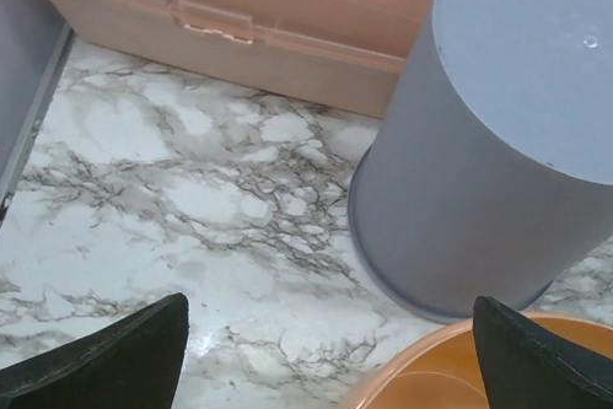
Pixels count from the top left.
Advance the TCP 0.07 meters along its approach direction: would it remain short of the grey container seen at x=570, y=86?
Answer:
Yes
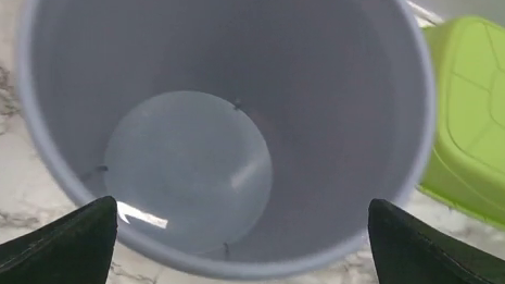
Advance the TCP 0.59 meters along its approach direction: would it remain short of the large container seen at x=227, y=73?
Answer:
No
